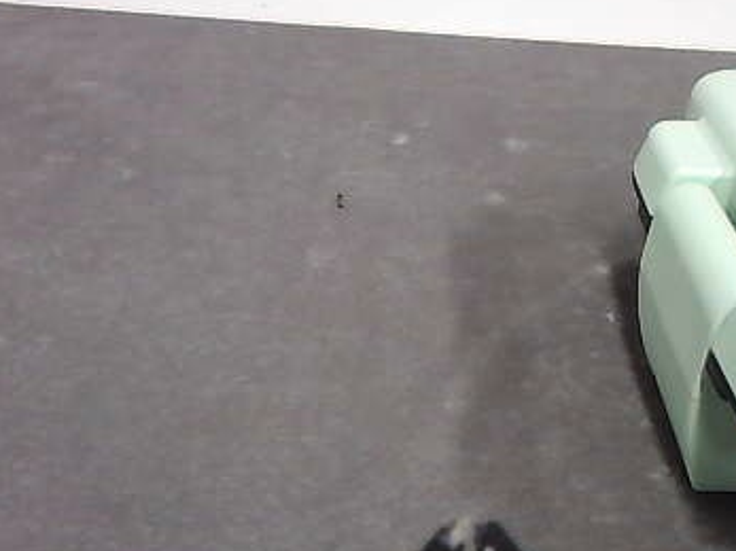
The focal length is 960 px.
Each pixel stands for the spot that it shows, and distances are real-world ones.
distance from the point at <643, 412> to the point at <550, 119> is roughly 27 centimetres
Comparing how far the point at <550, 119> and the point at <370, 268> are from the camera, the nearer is the point at <370, 268>.
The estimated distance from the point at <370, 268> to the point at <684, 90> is 31 centimetres.
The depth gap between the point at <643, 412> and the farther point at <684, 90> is 29 centimetres.
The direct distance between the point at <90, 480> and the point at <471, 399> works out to 13 centimetres.
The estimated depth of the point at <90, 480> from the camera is 30 centimetres.
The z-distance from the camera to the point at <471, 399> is 33 centimetres.
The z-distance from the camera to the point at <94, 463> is 30 centimetres.
